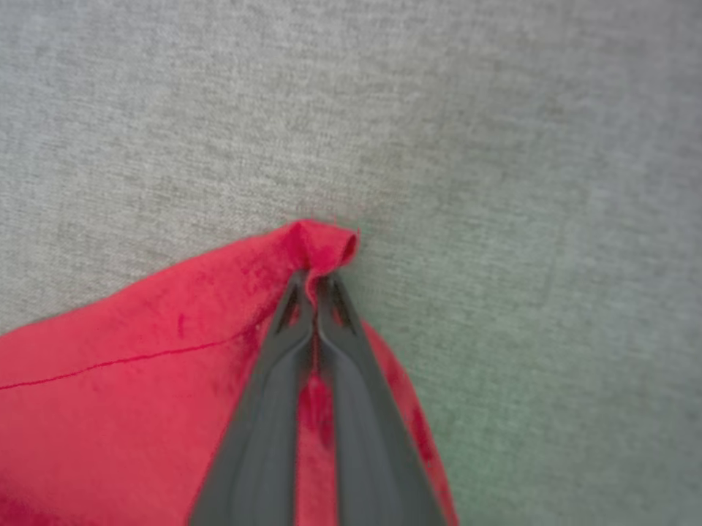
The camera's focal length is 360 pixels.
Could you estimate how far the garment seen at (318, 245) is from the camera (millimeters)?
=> 96 mm
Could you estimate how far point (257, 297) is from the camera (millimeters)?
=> 100 mm
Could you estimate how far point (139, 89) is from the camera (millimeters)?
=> 97 mm
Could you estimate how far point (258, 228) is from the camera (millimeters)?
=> 100 mm
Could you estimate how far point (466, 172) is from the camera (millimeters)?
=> 97 mm
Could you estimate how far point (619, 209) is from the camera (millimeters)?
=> 97 mm
